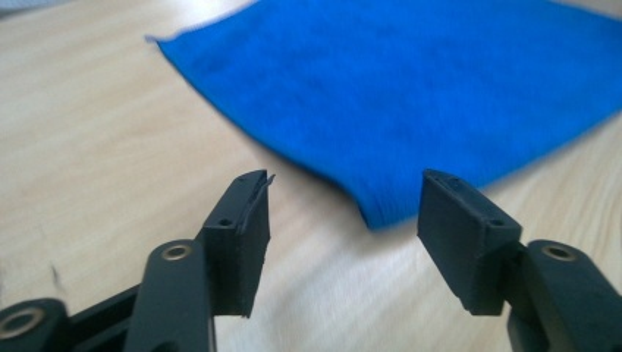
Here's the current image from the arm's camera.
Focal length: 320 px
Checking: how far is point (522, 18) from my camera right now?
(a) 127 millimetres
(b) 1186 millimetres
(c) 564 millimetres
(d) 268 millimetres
d
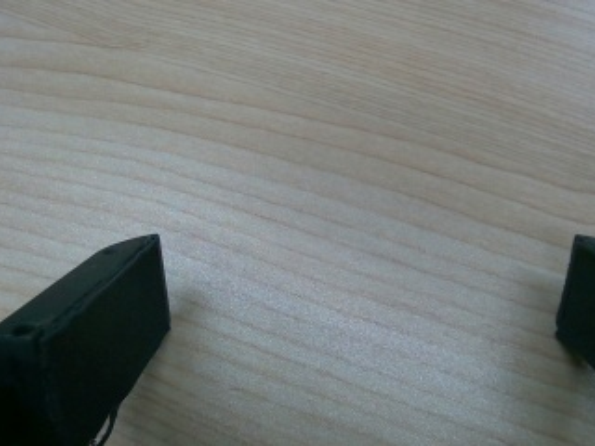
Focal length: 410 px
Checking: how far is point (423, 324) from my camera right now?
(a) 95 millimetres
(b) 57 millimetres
a
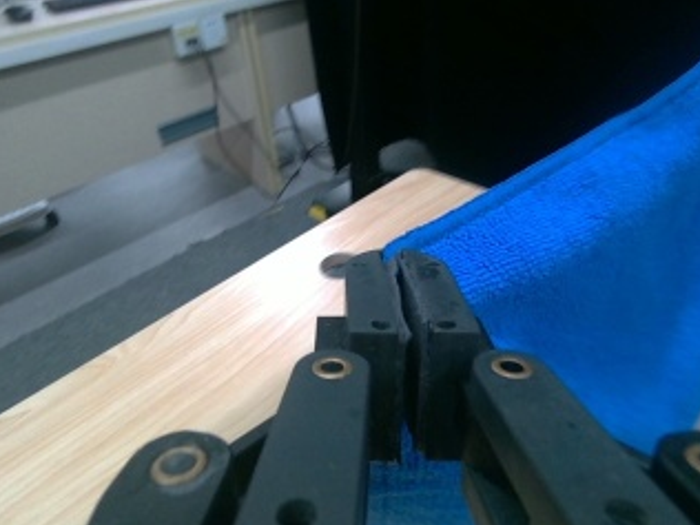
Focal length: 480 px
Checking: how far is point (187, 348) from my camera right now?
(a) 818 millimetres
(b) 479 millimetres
b
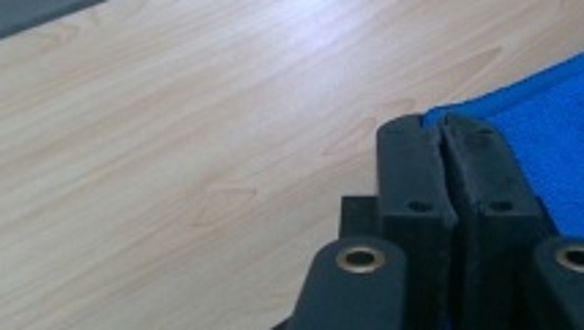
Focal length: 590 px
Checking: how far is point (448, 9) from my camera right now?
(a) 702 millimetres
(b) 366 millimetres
b
